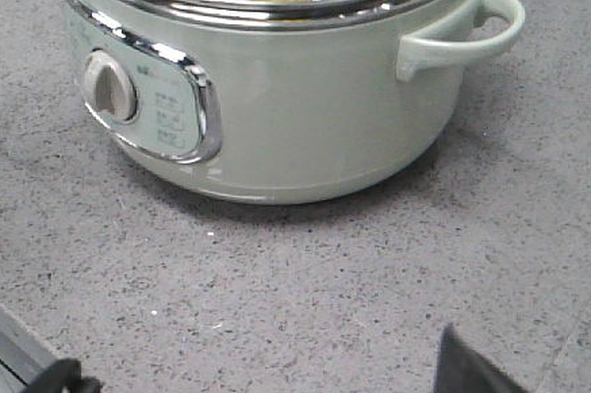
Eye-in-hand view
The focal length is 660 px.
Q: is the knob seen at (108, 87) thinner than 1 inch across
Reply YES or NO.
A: NO
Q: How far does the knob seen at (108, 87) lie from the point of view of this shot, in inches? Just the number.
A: 13.9
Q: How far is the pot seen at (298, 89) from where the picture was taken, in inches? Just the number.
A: 12.8
